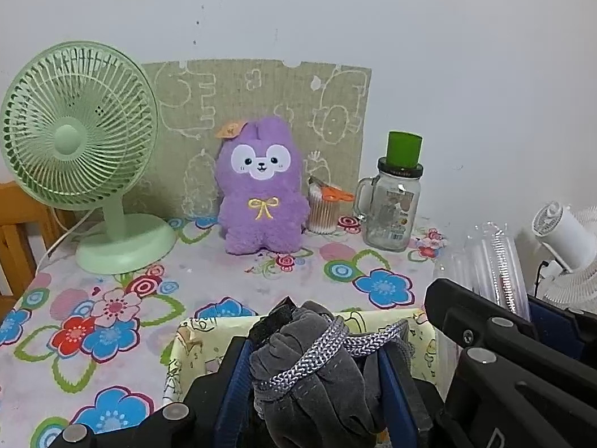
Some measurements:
the purple plush span across = 12 cm
Distance (the dark grey drawstring pouch at [315, 383], the green fan at [80, 110]) = 38 cm
